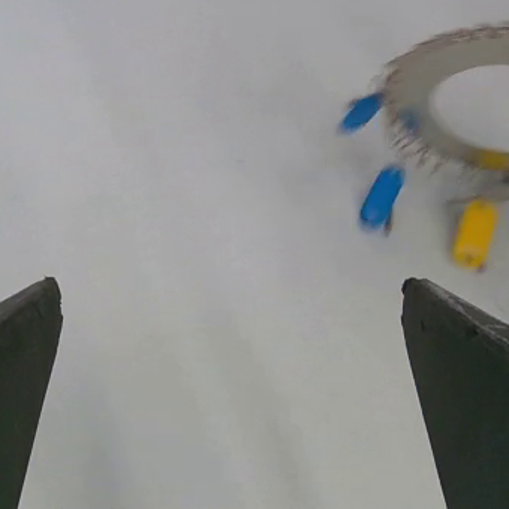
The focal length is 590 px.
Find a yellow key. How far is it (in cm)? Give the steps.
Position in the image: (478, 222)
Edge pixels: (465, 267), (484, 201)
Apparent size = sqrt((484 - 465)^2 + (267 - 201)^2) = 69 px
Physical size: about 4.9 cm
Depth = focal length * physical size / apparent size = 590 * 4.9 / 69 = 41.9 cm
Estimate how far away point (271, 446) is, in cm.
34.3
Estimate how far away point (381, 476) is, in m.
0.335
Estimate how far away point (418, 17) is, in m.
0.537
